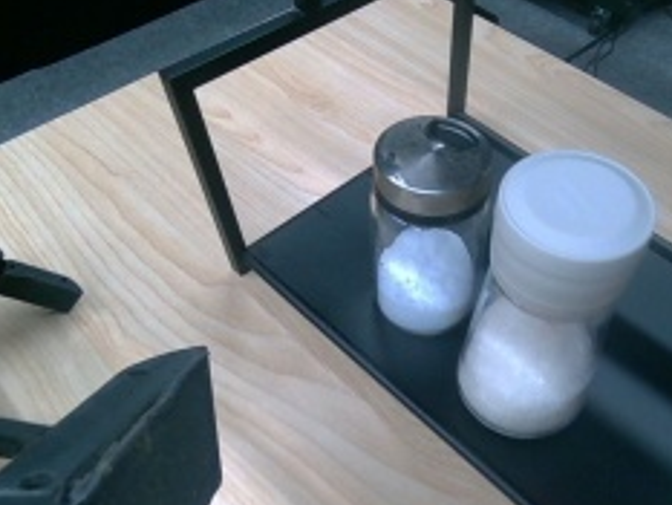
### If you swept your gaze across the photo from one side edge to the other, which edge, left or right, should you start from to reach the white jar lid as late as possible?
Left

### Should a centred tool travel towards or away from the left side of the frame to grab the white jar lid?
Away from

